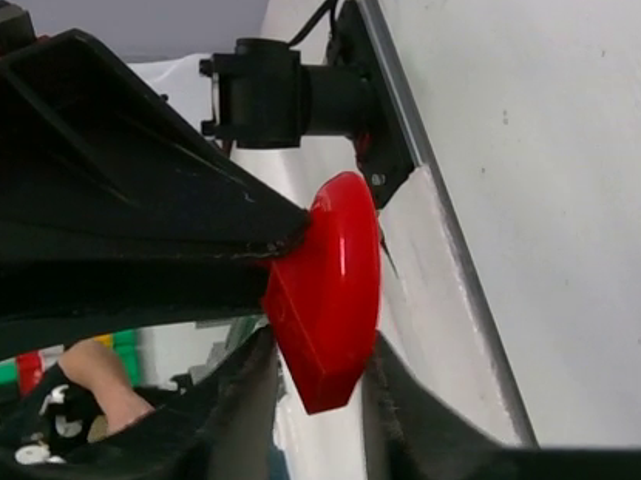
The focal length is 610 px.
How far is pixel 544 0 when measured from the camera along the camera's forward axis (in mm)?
348

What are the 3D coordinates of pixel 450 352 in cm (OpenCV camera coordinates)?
(9.9, 8.6, 45.7)

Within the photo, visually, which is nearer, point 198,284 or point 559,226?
point 198,284

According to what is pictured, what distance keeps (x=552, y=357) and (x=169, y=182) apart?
28.7cm

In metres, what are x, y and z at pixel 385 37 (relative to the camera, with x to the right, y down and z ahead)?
(0.057, -0.176, 0.534)

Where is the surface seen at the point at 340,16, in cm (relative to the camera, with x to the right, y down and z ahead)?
(2.0, -21.4, 58.8)

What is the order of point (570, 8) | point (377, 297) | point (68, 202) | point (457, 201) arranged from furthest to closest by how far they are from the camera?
point (457, 201) > point (570, 8) > point (68, 202) > point (377, 297)

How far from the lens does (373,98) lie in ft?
1.747

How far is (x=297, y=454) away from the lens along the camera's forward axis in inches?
33.98

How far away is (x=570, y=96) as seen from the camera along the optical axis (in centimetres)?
33.3

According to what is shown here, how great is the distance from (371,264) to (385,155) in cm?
41.1

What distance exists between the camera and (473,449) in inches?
2.77

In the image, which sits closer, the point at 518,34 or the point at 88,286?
the point at 88,286

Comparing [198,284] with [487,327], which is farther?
[487,327]

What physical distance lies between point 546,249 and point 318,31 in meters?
0.417

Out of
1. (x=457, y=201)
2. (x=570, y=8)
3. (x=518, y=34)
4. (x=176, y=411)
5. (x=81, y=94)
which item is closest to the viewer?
(x=176, y=411)

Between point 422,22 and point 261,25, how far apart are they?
0.437 metres

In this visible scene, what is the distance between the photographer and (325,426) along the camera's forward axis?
0.749 m

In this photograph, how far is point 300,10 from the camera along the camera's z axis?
2.346 feet

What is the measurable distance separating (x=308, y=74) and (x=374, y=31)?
7.4 cm

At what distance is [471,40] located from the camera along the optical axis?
0.417m

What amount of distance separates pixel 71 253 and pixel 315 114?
40.9 cm

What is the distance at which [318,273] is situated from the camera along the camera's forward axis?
0.128 metres
